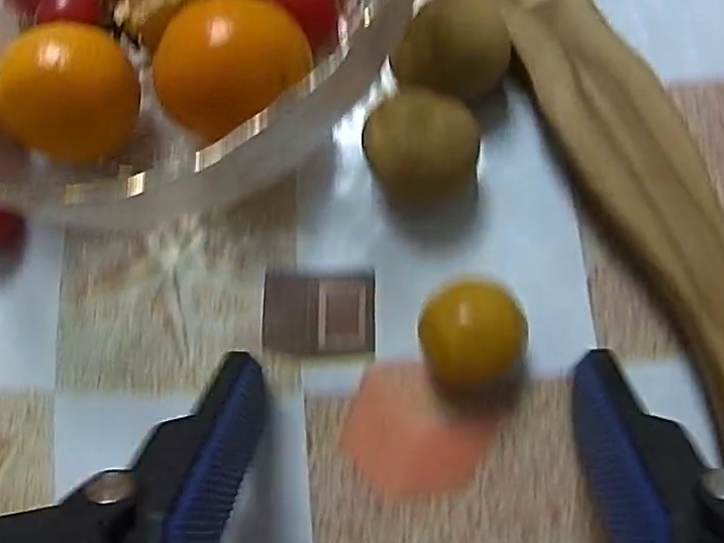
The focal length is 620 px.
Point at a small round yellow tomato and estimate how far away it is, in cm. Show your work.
Pixel: (473, 327)
Opposite edges: (452, 282), (494, 384)
Apparent size = √((494 - 452)² + (384 - 282)²) = 110 px
Physical size ≈ 2.1 cm
Depth = focal length · physical size / apparent size = 620 · 2.1 / 110 = 11.8 cm
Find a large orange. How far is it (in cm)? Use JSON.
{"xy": [231, 48], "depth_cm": 11.6}
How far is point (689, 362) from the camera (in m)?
0.122
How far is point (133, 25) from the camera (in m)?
0.129
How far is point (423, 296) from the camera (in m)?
0.131
